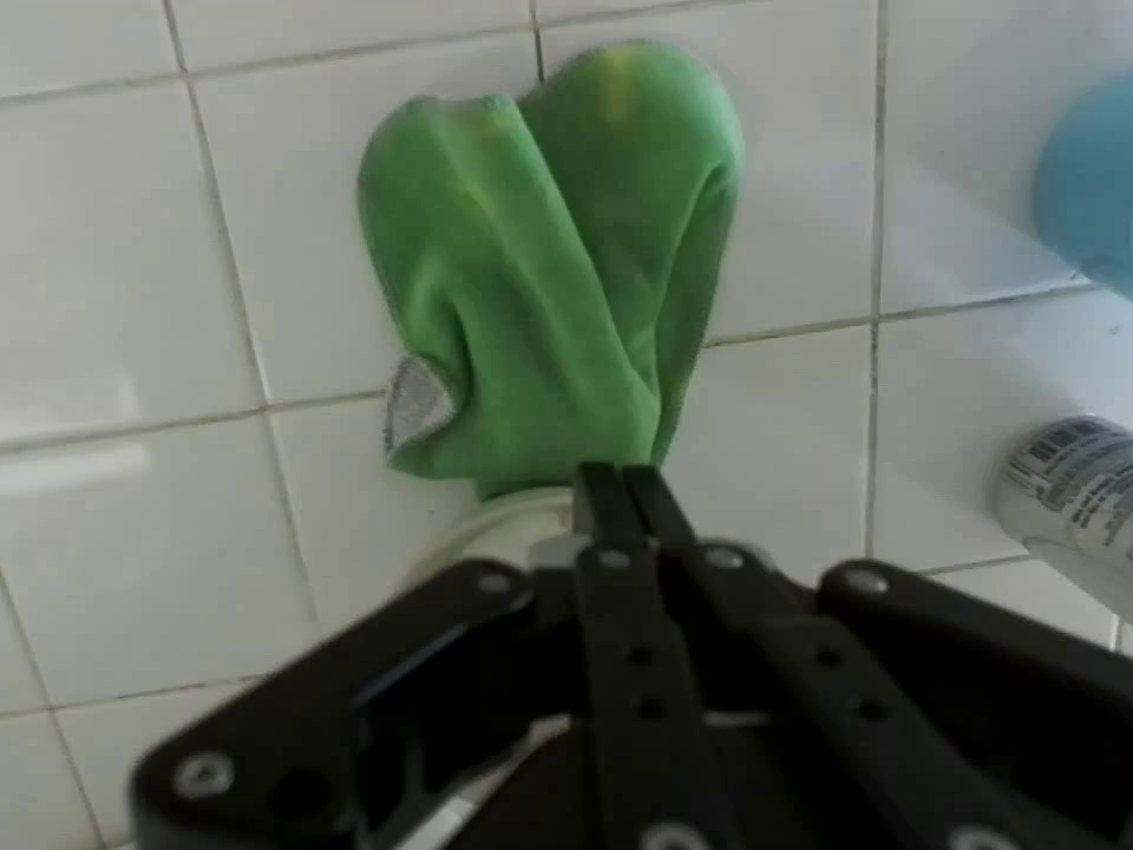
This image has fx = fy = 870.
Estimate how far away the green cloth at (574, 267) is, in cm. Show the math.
True span ≈ 11.7 cm
Endpoints: (381, 291), (724, 250)
Span in pixels = √((724 - 381)² + (291 - 250)²) = 345 px
Depth = focal length · true span / span in pixels = 870 · 11.7 / 345 = 29.5 cm
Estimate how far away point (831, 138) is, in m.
0.289
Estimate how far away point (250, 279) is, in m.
0.294
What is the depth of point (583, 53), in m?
0.274
